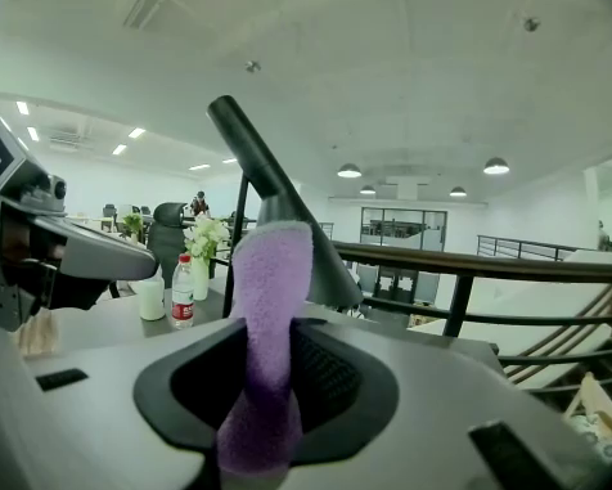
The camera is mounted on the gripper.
Looking at the cloth seen at (x=270, y=283) and the lamp seen at (x=280, y=193), what sits nearer the lens is the cloth.
From the viewpoint of this photo, pixel (x=235, y=53) is 1.84 m away.
The segment joining the cloth seen at (x=270, y=283) and the lamp seen at (x=280, y=193) has a length of 0.14 m.
